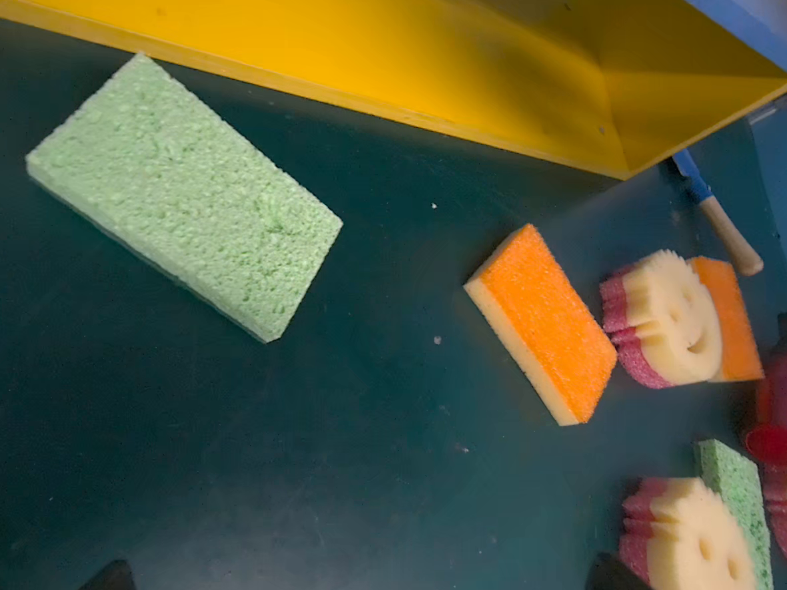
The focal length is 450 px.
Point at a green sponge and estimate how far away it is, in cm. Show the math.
Pixel: (145, 162)
Opposite edges: (145, 257), (236, 132)
Size in the image = √((236 - 145)² + (257 - 132)²) = 155 px
Actual size ≈ 6.9 cm
Distance from the camera = focal length × actual size / size in the image = 450 × 6.9 / 155 = 20.0 cm
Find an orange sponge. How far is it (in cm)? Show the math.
Pixel: (540, 319)
Opposite edges: (495, 251), (598, 400)
Size in the image = √((598 - 495)² + (400 - 251)²) = 181 px
Actual size ≈ 11.8 cm
Distance from the camera = focal length × actual size / size in the image = 450 × 11.8 / 181 = 29.3 cm
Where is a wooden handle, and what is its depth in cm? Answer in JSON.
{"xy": [750, 264], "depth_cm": 47.5}
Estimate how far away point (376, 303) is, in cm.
25.6
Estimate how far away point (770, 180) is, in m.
0.675
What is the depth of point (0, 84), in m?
0.188
